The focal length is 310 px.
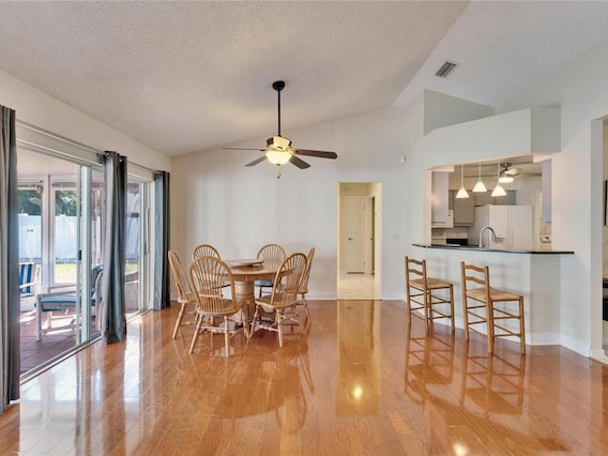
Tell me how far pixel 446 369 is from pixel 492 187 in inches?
207

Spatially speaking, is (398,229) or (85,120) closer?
(85,120)

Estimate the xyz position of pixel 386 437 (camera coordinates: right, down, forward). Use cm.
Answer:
(53, 132, 197)

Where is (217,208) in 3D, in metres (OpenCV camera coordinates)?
(-1.60, -0.37, 5.86)

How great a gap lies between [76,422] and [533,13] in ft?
17.0

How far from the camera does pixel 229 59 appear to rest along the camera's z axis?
3.01 metres

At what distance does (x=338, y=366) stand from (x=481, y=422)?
4.07 feet

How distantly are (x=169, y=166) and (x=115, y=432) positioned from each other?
4624mm

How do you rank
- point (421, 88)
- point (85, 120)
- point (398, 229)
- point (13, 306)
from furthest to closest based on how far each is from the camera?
point (398, 229) → point (421, 88) → point (85, 120) → point (13, 306)

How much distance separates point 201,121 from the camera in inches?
174

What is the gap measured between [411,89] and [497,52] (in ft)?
4.52

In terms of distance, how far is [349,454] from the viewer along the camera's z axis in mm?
1825

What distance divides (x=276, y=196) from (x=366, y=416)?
4.23 m

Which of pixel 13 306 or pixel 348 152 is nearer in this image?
pixel 13 306

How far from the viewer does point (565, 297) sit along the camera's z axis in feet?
11.6

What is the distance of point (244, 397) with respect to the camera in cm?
245

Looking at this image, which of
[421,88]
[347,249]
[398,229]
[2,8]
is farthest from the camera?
[347,249]

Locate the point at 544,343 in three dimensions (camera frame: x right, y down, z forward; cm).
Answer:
(278, 133, 359)

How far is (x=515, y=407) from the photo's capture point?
2302 millimetres

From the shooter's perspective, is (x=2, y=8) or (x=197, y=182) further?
(x=197, y=182)

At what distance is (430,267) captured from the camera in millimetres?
4641

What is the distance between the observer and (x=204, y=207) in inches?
231

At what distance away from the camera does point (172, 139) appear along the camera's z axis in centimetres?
486
